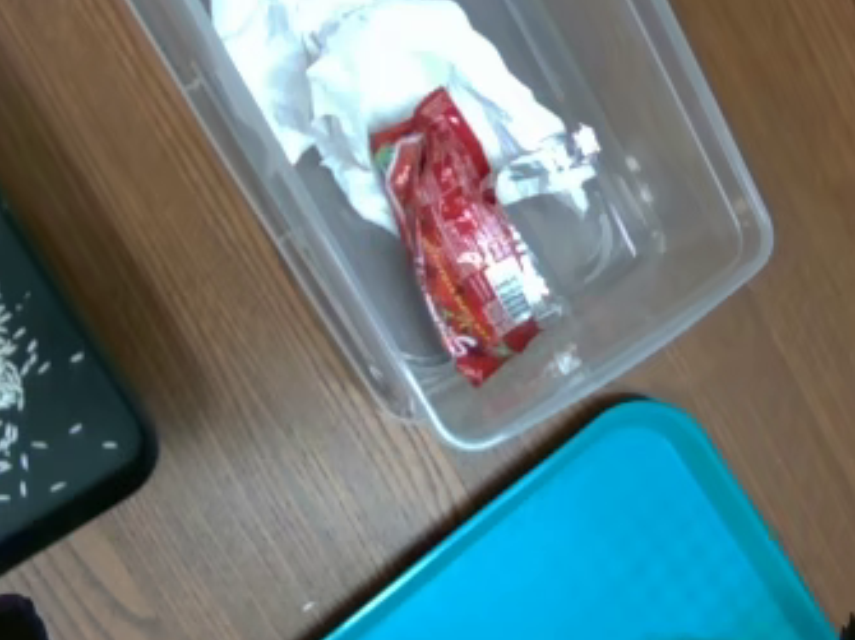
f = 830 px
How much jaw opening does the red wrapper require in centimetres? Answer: 4.8
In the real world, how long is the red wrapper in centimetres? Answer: 12.2
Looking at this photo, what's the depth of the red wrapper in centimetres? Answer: 39.7
